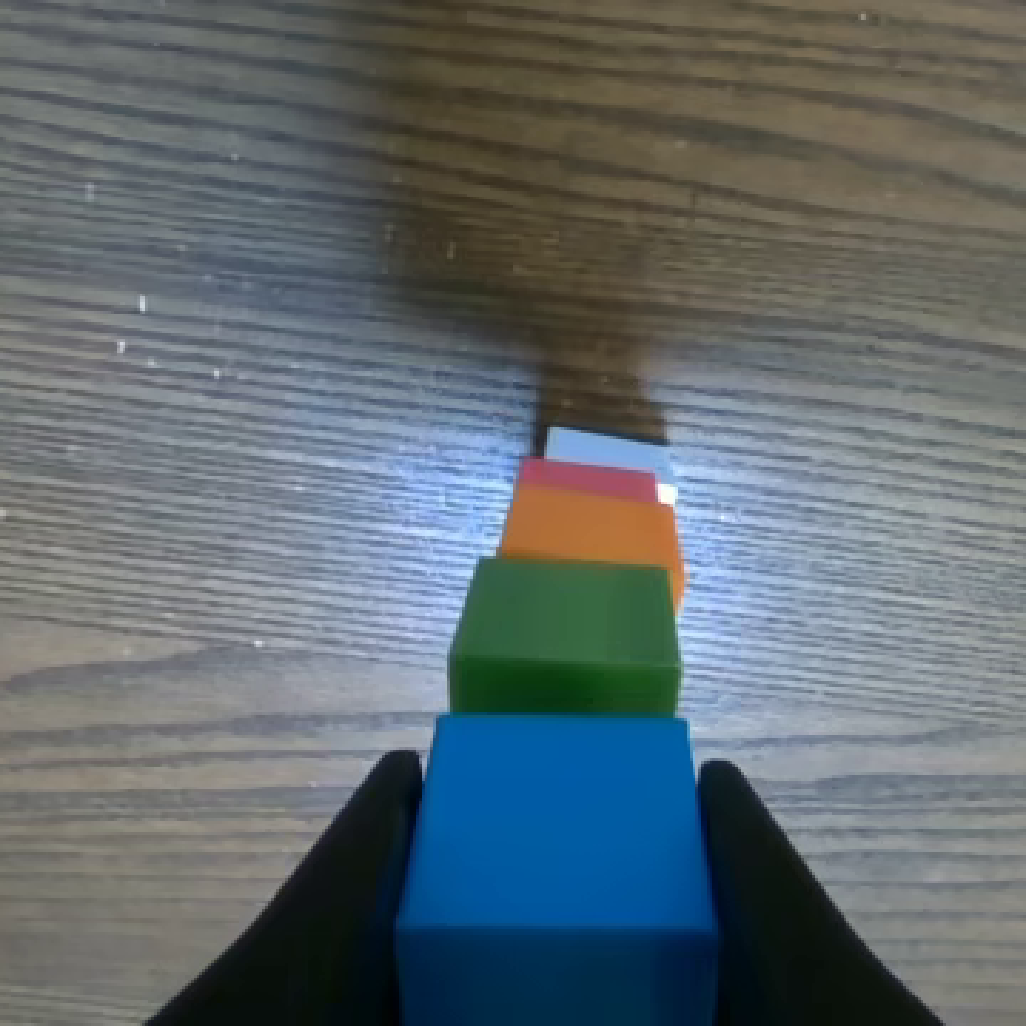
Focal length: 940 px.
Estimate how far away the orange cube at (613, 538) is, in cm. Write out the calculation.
True size ≈ 2.7 cm
Edge pixels: (510, 507), (679, 559)
Size in pixels = √((679 − 510)² + (559 − 507)²) = 177 px
Distance from the camera = focal length × true size ÷ size in pixels = 940 × 2.7 ÷ 177 = 14.3 cm
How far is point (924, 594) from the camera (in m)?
0.21
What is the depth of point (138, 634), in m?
0.22
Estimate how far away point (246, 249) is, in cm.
18.8
